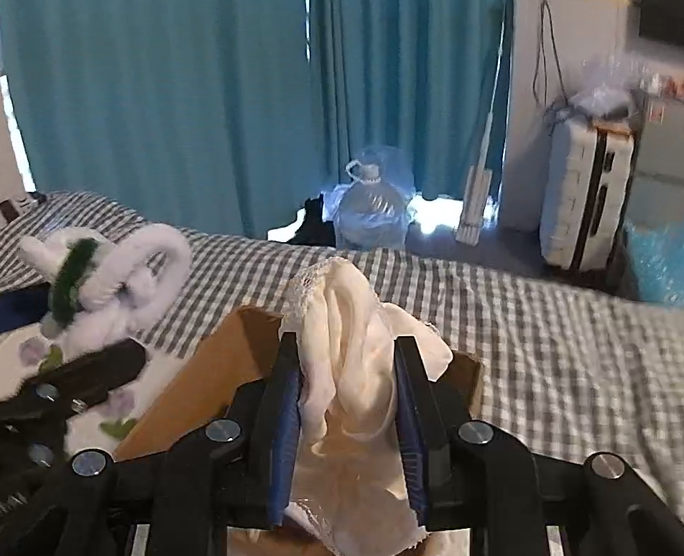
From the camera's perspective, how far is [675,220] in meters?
1.335

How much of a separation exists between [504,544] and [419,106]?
2.142 metres

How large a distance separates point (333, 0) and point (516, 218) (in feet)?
4.488

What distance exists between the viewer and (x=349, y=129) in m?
2.132

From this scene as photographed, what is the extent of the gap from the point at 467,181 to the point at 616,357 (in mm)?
1642

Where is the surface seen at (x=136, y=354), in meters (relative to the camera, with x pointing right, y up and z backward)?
(-0.079, -0.031, -0.158)

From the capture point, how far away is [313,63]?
195.7 cm

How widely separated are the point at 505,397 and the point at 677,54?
5.993 feet

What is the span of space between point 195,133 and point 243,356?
1.161 metres

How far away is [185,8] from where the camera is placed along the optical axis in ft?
3.728

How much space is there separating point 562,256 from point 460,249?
1.520ft

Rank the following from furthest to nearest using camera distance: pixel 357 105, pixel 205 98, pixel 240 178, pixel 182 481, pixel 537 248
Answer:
1. pixel 357 105
2. pixel 537 248
3. pixel 240 178
4. pixel 205 98
5. pixel 182 481

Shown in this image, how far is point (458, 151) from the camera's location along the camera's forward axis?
2009 millimetres

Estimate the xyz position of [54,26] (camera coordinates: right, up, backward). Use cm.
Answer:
(-69.4, 57.6, -76.5)

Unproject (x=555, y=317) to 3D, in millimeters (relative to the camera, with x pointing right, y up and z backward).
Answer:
(258, -53, -493)

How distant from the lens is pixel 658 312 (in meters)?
0.491

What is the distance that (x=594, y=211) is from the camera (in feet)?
4.768

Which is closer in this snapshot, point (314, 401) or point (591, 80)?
point (314, 401)

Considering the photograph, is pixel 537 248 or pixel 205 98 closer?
pixel 205 98

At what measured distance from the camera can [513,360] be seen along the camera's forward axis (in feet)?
1.443

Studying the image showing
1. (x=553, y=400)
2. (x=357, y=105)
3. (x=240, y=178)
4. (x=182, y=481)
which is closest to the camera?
(x=182, y=481)

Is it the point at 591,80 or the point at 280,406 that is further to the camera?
the point at 591,80

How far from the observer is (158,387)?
1.471 feet
